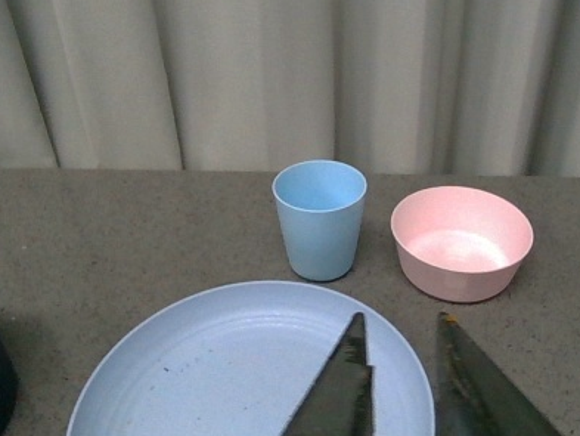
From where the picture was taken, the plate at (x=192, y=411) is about 40.1 centimeters away.
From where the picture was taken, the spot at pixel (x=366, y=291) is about 49.6 centimeters away.
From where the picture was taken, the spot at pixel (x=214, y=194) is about 63.3 centimeters away.
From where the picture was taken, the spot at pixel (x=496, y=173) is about 65.3 centimeters away.
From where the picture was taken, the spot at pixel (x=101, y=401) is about 39.4 centimeters away.
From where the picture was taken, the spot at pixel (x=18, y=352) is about 46.4 centimeters away.
